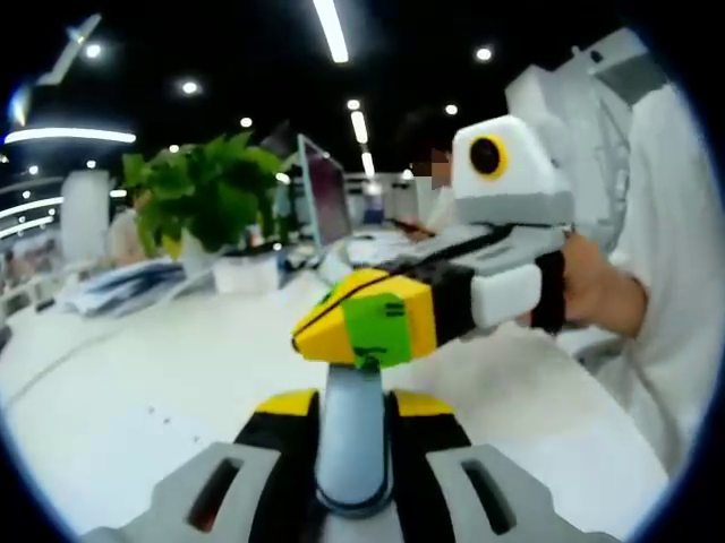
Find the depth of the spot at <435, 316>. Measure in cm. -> 7.7
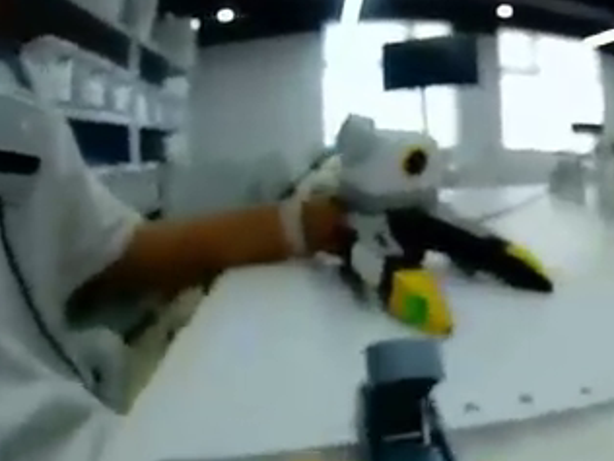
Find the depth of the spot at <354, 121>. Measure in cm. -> 31.9
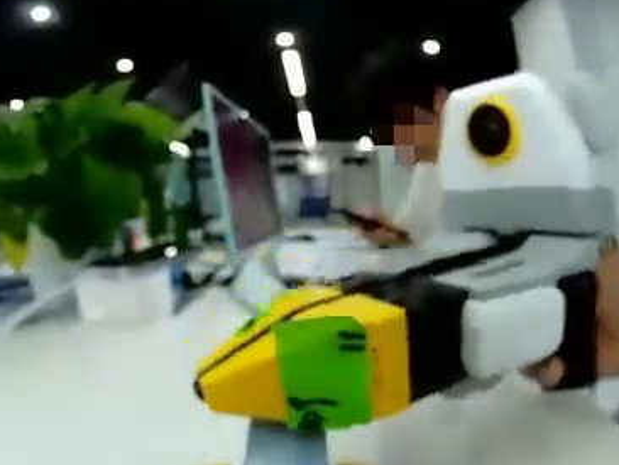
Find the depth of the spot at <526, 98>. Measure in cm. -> 10.8
